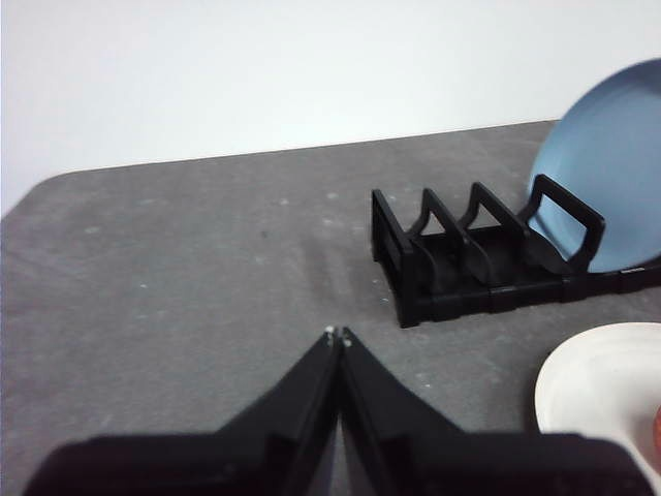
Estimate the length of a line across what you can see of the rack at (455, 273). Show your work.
Actual span ~ 20.9 cm
Edges: (374, 261), (604, 224)
Span in the image = sqrt((604 - 374)**2 + (261 - 224)**2) = 233 px
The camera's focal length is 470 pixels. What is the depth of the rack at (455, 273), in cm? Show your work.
Distance = focal length * actual span / span in the image = 470 * 20.9 / 233 = 42.2 cm
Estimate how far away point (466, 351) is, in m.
0.376
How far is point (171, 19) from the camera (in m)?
0.677
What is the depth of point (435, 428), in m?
0.078
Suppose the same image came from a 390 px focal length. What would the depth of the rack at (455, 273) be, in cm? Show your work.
Distance = focal length * actual span / span in the image = 390 * 20.9 / 233 = 35.0 cm
